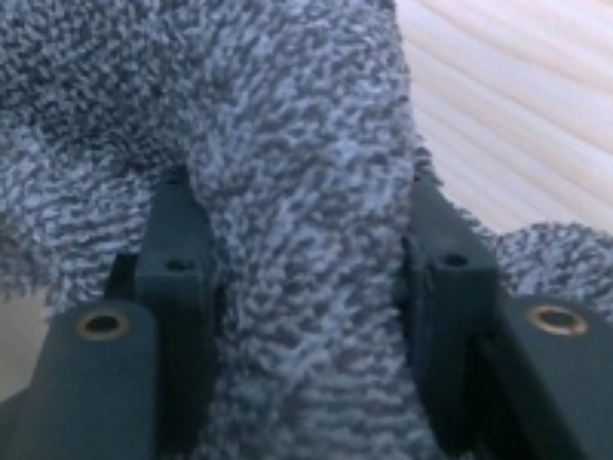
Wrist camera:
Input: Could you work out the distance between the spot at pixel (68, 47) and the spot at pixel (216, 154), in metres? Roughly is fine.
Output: 0.03m or so.
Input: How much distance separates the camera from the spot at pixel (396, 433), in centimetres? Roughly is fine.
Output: Looks like 7cm.
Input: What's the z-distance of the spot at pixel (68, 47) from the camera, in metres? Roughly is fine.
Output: Around 0.09m.
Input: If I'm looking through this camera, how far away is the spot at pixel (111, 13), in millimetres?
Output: 89mm from the camera.
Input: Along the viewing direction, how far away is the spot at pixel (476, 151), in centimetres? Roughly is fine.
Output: Depth: 19cm.
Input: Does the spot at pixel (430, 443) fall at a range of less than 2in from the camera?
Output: no
